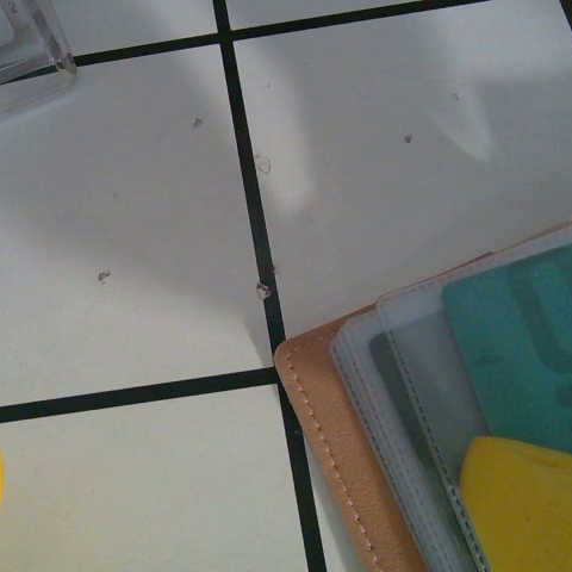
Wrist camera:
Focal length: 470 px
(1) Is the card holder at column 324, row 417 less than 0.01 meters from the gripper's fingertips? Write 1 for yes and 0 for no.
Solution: 0
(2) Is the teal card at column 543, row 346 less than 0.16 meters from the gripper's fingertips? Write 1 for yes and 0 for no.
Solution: 1
